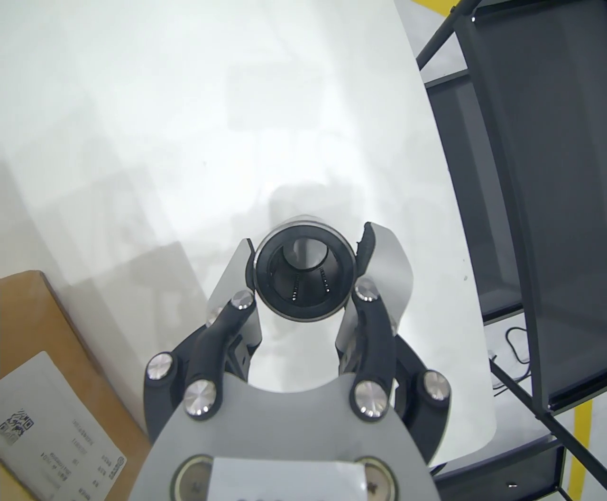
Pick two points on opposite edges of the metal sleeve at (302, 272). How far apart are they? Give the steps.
Real size ≈ 4.9 cm
Edge pixels: (285, 318), (322, 223)
Size in the image = √((322 - 285)² + (318 - 223)²) = 102 px
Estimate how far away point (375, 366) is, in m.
0.07
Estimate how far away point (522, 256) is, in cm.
37.7
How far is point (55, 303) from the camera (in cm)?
19.3
